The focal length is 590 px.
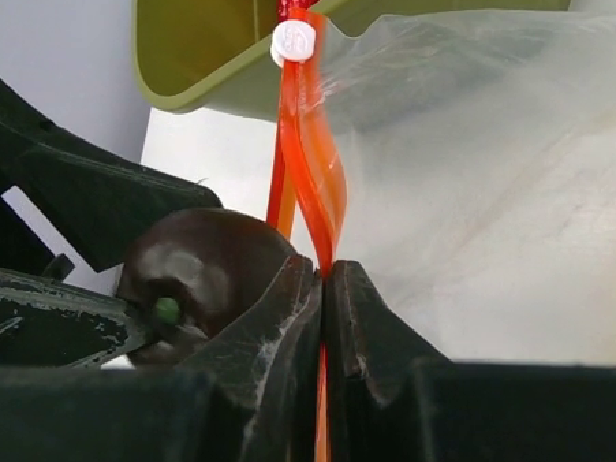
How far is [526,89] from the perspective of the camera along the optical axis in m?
0.367

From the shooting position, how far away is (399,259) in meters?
0.407

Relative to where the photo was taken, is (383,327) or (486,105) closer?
(383,327)

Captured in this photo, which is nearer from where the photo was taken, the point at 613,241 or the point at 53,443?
the point at 53,443

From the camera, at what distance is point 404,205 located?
0.410 m

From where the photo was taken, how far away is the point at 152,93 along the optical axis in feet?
1.237

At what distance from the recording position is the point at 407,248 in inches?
15.96

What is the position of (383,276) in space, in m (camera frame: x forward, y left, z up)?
(0.408, -0.052, -0.031)

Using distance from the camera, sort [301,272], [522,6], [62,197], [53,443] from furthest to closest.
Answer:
[522,6] > [62,197] > [301,272] > [53,443]

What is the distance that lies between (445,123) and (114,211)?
0.244 m

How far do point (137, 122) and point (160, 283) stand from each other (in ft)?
2.002

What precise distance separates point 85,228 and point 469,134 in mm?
256

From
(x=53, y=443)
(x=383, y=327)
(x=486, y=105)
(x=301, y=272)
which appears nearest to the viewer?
(x=53, y=443)

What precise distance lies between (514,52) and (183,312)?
291mm

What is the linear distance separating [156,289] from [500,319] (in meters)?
0.249

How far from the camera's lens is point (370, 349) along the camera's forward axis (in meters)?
0.088

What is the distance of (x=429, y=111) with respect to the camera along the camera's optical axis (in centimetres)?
40.2

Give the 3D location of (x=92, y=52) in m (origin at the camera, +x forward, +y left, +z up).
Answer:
(0.696, 0.255, 0.211)

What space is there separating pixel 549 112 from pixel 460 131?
5.9cm

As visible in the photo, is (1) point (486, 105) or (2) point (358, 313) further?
(1) point (486, 105)

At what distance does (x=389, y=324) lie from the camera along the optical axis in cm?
10.0

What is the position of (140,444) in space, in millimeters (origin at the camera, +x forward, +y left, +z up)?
(34, 9, -12)

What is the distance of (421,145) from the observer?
1.332ft
